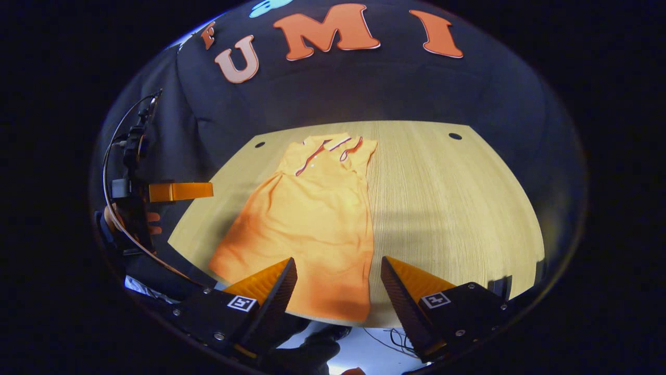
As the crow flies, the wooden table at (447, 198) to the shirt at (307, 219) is 29 cm.
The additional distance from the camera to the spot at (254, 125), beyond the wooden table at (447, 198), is 48 cm.
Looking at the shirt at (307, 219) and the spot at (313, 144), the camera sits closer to the shirt at (307, 219).
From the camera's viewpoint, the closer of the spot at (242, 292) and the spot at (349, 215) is the spot at (242, 292).
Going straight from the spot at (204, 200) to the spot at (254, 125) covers 53 cm.
